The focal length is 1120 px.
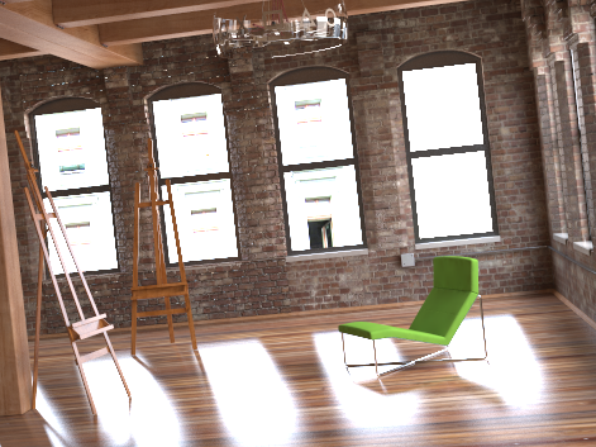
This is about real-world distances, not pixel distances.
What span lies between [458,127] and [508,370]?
5178 millimetres

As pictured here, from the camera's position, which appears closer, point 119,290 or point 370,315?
point 370,315

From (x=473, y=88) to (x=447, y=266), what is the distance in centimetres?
431

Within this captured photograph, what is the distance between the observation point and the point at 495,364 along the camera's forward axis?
28.0 feet

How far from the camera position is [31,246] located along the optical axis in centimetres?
1331

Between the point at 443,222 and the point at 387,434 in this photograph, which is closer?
the point at 387,434

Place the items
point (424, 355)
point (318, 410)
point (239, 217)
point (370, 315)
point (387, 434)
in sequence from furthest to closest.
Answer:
point (239, 217)
point (370, 315)
point (424, 355)
point (318, 410)
point (387, 434)

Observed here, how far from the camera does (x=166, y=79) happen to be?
13.0 m

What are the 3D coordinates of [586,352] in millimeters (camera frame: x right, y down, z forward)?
(2185, 977, 8635)

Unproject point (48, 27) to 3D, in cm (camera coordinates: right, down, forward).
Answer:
(-216, -170, 958)

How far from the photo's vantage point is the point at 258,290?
1304cm

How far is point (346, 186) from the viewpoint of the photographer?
1304 cm

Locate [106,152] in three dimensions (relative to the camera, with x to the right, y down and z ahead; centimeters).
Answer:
(-228, -85, 1329)

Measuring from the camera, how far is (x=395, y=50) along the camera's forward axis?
12724 mm

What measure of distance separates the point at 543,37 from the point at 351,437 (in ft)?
18.1

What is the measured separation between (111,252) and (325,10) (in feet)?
24.8

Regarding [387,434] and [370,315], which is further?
[370,315]

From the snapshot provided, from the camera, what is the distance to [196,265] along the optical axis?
13187mm

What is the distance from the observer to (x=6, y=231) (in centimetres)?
840

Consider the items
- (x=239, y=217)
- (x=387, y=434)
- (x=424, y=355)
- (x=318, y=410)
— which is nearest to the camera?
(x=387, y=434)

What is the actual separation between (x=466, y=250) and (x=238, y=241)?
2633 millimetres

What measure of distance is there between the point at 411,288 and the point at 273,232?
1702 mm

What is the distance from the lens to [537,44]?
12.1 metres
